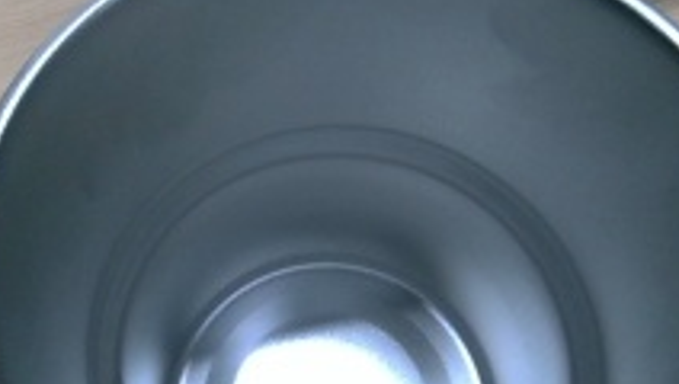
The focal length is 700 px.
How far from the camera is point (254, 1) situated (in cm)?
8.1

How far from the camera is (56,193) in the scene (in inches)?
2.81

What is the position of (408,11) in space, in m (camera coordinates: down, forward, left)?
(-0.021, 0.085, -0.008)

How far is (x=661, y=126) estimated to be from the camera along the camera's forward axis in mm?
76

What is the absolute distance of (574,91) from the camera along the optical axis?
82 millimetres

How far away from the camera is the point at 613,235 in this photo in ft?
0.27

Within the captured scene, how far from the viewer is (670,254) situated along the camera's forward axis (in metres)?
0.08

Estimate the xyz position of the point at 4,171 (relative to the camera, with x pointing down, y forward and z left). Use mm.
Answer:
(-2, 63, 32)

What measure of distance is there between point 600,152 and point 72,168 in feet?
0.19

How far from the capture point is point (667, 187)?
0.08m

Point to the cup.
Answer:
[382, 280]

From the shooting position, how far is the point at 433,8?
84mm
